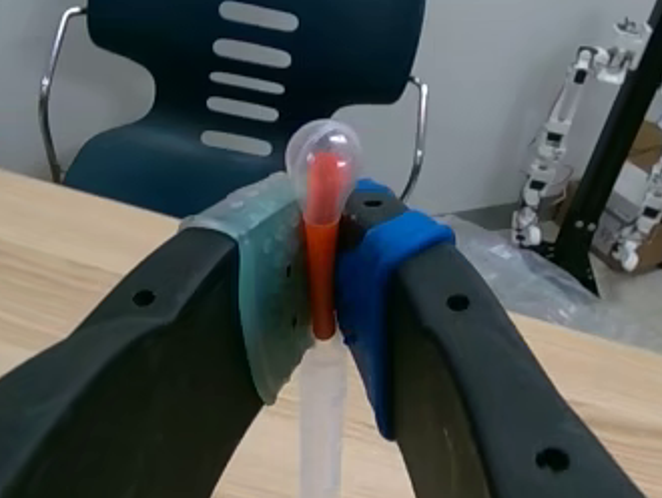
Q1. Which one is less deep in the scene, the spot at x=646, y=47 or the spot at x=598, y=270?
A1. the spot at x=646, y=47

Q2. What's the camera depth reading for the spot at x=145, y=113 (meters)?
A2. around 1.28 m

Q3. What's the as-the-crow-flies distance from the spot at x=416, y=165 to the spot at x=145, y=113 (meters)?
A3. around 0.48 m

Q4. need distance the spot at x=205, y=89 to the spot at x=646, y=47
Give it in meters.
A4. around 0.93 m

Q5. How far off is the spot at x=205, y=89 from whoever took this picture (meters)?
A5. around 1.17 m

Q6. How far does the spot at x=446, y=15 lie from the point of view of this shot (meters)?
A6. around 1.48 m

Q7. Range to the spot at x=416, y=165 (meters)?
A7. around 1.06 m

